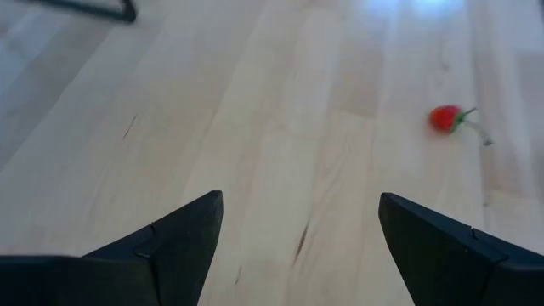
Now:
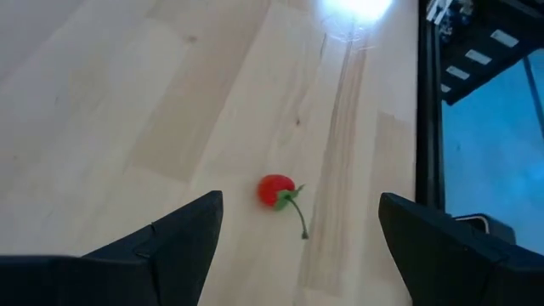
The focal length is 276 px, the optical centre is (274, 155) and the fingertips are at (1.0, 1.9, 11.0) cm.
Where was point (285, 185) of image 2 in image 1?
[458, 109]
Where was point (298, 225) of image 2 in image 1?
[477, 139]
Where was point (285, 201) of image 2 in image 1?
[458, 123]
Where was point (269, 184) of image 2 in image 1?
[442, 113]
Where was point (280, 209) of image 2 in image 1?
[454, 130]
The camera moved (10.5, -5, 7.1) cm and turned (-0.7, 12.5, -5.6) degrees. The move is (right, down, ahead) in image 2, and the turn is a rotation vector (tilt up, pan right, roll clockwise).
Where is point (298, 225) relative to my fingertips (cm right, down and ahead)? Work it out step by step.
In image 1: (477, 139)
Lens distortion: small
Corrected for the turn = (477, 139) rotated by (0.7, -12.5, 5.6) degrees = (397, 153)
Parallax in x = 397 - 298 = 99 px
Pixels from centre = 397 - 274 = 123 px
Depth = (focal length * move right - pixels from centre * move ahead) / parallax = (276 * 10.5 - 123 * 7.1) / 99 = (2898 - 873.3) / 99 = 2024.7 / 99 = 20.5 cm
Right of the camera = (x - centre x) * depth / focal length = (298 - 274) * 20.5 / 276 = 1.8 cm
Down from the camera = (y - centre y) * depth / focal length = (225 - 155) * 20.5 / 276 = 5.2 cm
From the fingertips = (right, down, depth) - fingertips = (1.8, 5.2, 20.5) - (1.0, 1.9, 11.0) = (0.8, 3.3, 9.5) cm
Is that point where the fingertips would close? no
